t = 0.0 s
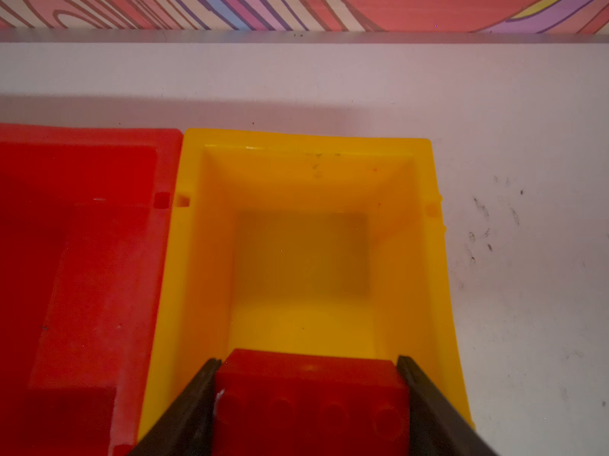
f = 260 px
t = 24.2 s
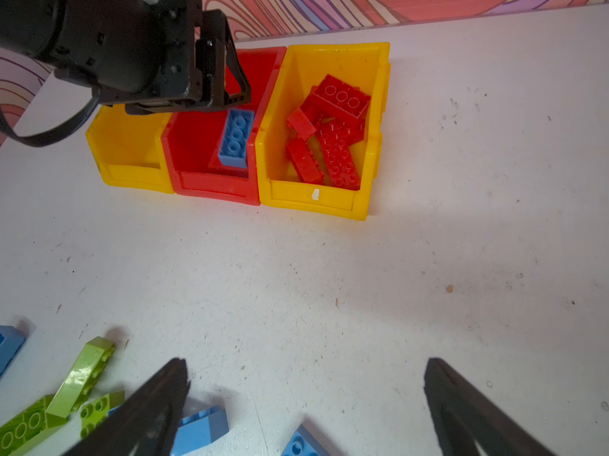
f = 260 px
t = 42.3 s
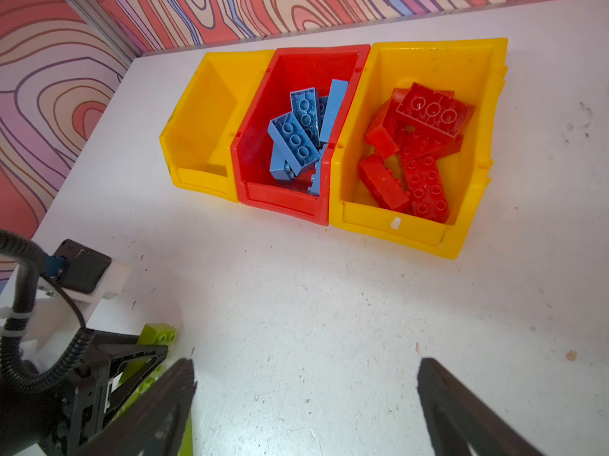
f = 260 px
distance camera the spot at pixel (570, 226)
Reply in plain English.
The camera sees the spot at pixel (570, 226) at a depth of 22.8 centimetres.
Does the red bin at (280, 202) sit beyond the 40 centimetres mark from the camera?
No.
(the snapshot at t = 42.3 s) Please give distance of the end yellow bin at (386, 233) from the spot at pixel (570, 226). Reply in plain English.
The distance from the end yellow bin at (386, 233) to the spot at pixel (570, 226) is 15.8 centimetres.
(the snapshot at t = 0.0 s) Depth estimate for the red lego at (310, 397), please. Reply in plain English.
The depth of the red lego at (310, 397) is 7.5 centimetres.
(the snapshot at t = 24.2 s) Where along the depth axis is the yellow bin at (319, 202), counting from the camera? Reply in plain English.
The yellow bin at (319, 202) sits 27.2 centimetres from the camera.
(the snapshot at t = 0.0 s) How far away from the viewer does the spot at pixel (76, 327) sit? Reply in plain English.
Along the camera's viewing axis, the spot at pixel (76, 327) is 16.7 centimetres out.
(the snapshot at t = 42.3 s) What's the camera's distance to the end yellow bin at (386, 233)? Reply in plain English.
The distance between the camera and the end yellow bin at (386, 233) comes out to 24.5 centimetres.
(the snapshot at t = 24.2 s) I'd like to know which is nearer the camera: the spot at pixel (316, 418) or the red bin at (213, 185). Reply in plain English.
The spot at pixel (316, 418) and the red bin at (213, 185) differ in depth, and the closer of them is the spot at pixel (316, 418).
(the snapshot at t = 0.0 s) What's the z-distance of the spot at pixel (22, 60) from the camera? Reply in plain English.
The camera depth at the spot at pixel (22, 60) is 22.5 centimetres.
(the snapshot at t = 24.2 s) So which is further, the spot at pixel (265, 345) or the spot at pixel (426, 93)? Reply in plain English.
Comparing the spot at pixel (426, 93) and the spot at pixel (265, 345), the more distant object is the spot at pixel (426, 93).
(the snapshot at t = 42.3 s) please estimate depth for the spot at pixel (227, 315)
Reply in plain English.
Measured from the camera, the spot at pixel (227, 315) is 30.4 centimetres away.
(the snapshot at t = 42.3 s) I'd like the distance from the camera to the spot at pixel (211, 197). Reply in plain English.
The photo places the spot at pixel (211, 197) at a depth of 37.7 centimetres.
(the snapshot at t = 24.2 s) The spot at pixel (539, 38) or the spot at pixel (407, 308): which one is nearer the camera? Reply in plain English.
Out of the spot at pixel (539, 38) and the spot at pixel (407, 308), closest to the camera is the spot at pixel (407, 308).
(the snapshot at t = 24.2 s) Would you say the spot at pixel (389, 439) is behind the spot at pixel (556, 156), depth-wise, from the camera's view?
No.
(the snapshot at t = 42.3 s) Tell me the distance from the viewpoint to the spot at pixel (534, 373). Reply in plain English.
The distance between the lens and the spot at pixel (534, 373) is 20.3 centimetres.
